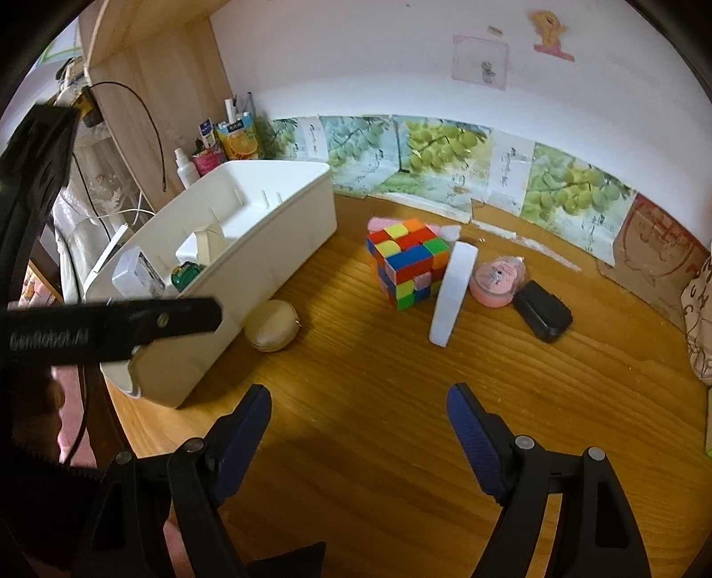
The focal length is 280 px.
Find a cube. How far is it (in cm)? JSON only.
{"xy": [411, 258], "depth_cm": 21.7}
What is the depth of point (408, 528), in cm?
14.9
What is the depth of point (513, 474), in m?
0.061
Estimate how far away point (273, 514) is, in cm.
16.3
